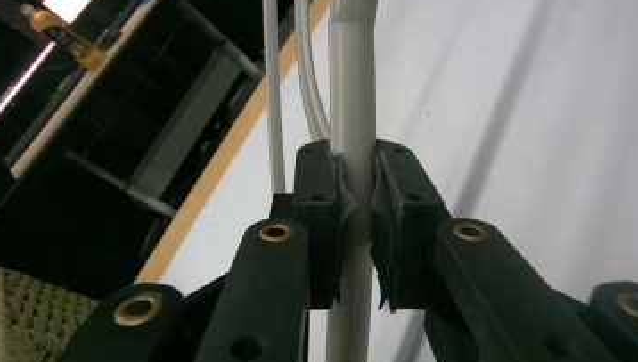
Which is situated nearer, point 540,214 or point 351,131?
point 351,131

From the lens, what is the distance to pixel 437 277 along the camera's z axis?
0.075 m

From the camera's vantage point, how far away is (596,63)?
0.215 meters

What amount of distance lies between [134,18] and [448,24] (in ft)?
3.947

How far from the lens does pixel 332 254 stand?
0.273 ft

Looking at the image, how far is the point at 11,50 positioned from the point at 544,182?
166.2cm

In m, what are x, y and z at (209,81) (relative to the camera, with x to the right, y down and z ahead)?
(-0.499, -0.455, 1.783)

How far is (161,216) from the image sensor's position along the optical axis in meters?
1.606

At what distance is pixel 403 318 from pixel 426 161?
0.103 meters

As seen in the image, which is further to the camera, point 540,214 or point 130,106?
point 130,106

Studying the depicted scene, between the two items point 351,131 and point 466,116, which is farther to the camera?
point 466,116

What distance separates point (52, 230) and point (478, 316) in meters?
1.650

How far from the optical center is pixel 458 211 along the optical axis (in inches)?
8.64

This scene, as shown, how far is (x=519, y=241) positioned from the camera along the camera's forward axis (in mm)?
189

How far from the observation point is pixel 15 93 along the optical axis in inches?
52.17

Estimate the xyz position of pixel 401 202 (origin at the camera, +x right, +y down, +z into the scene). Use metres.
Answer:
(0.017, 0.005, 0.081)

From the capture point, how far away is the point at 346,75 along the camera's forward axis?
0.105m

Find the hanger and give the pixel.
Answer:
(350,109)
